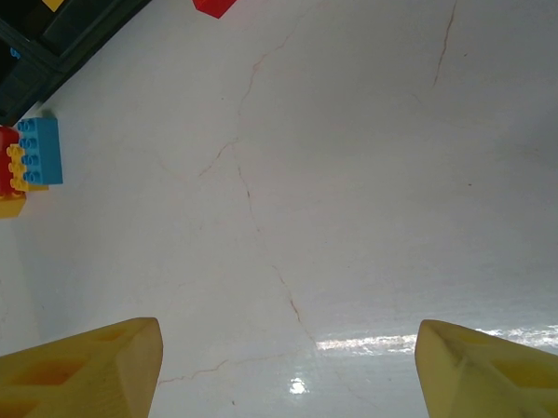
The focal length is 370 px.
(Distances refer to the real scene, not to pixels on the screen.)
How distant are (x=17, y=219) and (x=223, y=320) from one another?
0.335m

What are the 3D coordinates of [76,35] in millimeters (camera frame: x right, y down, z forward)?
(-141, -121, 253)

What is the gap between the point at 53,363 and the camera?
0.238 feet

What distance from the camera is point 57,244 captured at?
388 mm

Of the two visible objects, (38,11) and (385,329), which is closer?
(385,329)

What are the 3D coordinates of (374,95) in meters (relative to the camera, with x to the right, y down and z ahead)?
(0.046, -0.055, 0.176)

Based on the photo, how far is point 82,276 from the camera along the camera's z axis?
36.7 cm

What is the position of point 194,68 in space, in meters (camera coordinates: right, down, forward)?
(-0.056, -0.093, 0.242)

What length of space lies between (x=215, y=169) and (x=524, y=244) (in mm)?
177

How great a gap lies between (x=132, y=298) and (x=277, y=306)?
156mm

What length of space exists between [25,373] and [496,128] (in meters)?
0.172

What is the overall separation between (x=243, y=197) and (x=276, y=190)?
2.6 centimetres

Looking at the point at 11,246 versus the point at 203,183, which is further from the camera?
the point at 11,246

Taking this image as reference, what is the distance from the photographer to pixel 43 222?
15.81 inches

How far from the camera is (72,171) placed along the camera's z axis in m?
0.351

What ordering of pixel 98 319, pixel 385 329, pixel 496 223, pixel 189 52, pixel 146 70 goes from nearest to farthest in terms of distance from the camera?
1. pixel 496 223
2. pixel 385 329
3. pixel 189 52
4. pixel 146 70
5. pixel 98 319

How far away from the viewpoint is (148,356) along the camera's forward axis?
0.286ft

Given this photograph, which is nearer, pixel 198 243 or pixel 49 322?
pixel 198 243

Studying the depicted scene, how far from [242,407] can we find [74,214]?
24.2cm

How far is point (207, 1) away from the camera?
0.681ft

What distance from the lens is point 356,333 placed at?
20.0 centimetres

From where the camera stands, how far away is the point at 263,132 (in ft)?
0.712

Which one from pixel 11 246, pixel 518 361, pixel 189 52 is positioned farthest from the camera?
pixel 11 246
